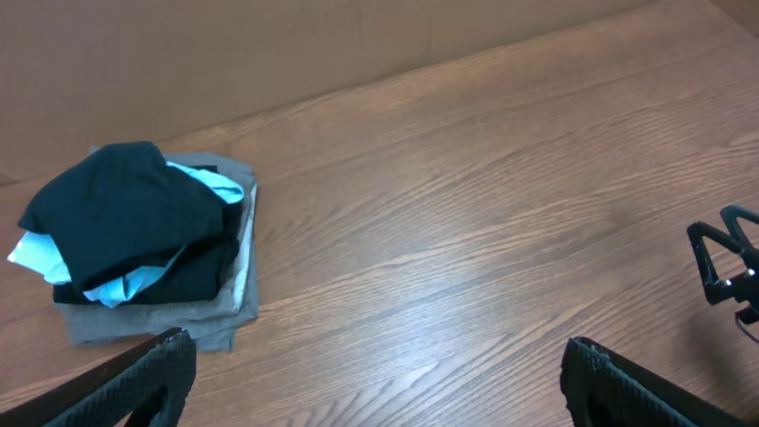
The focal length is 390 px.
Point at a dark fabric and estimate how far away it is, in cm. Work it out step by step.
Position in the image: (122, 209)
Edges: (61, 255), (185, 174)
Size in pixels = √((185 - 61)² + (255 - 174)²) = 148 px
True size ≈ 16.7 cm
Distance = focal length · true size / size in pixels = 390 · 16.7 / 148 = 44.0 cm
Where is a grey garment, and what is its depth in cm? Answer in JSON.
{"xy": [99, 324], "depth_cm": 50.1}
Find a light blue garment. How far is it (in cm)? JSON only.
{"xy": [36, 254], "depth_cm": 46.3}
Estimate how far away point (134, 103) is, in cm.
64.0
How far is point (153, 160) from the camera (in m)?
0.50
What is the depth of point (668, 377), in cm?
51.9
